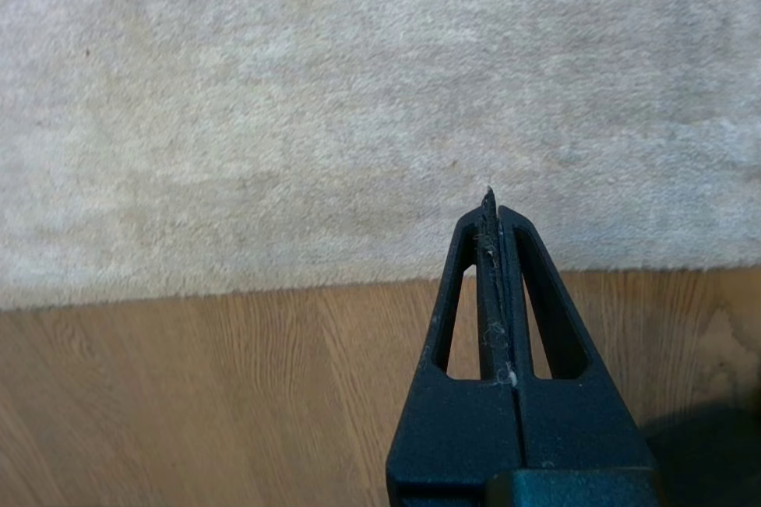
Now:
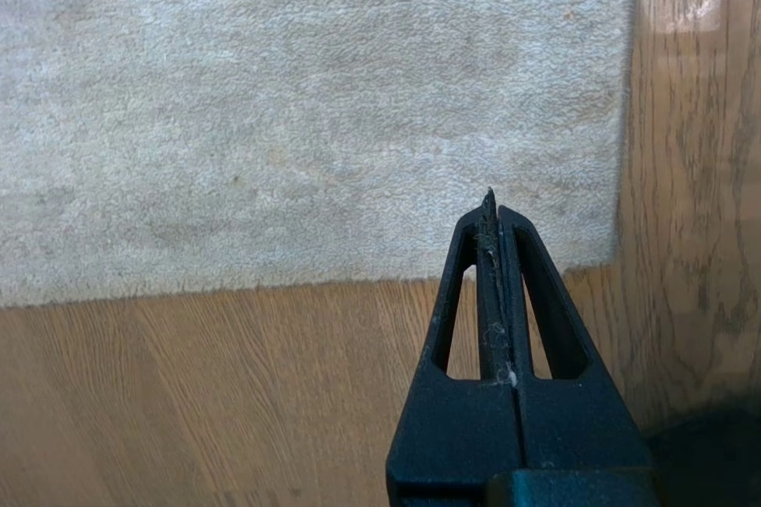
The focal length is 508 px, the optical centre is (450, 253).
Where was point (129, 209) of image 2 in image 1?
[334, 194]
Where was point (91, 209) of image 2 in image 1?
[294, 195]
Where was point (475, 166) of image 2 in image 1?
[713, 152]
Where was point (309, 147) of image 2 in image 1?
[538, 131]
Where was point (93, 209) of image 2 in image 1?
[296, 195]
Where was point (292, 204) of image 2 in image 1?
[509, 190]
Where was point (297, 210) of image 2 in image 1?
[514, 196]
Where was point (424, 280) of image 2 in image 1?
[629, 270]
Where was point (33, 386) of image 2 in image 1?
[195, 378]
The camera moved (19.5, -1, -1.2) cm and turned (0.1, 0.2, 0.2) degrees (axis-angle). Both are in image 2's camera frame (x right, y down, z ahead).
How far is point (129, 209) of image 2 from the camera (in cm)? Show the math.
Same point in image 1: (334, 194)
Lens distortion: small
Corrected for the turn = (334, 194) rotated by (-0.1, -0.2, -0.2) degrees = (332, 195)
Disparity in x = 332 - 129 = 203 px
Pixels from centre = 332 - 450 = -118 px
Depth = (focal length * move right - pixels from centre * move ahead) / disparity = (508 * 19.5 - (-118) * (-1.2)) / 203 = (9906 - 141.6) / 203 = 9764.4 / 203 = 48.1 cm
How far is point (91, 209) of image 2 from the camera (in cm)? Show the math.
Same point in image 1: (294, 195)
Lens distortion: small
Corrected for the turn = (294, 195) rotated by (-0.1, -0.2, -0.2) degrees = (292, 196)
Disparity in x = 292 - 91 = 201 px
Pixels from centre = 292 - 450 = -158 px
Depth = (focal length * move right - pixels from centre * move ahead) / disparity = (508 * 19.5 - (-158) * (-1.2)) / 201 = (9906 - 189.6) / 201 = 9716.4 / 201 = 48.3 cm
